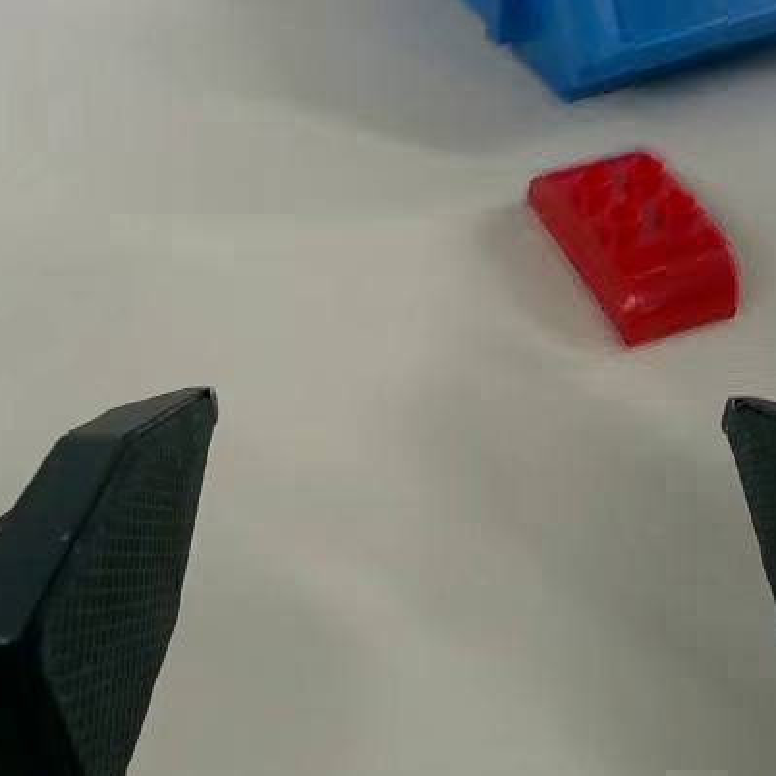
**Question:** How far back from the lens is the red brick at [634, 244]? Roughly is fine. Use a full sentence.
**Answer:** Measured from the camera, the red brick at [634, 244] is 7 inches away.

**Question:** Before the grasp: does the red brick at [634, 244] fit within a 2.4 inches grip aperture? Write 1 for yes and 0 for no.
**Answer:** 1

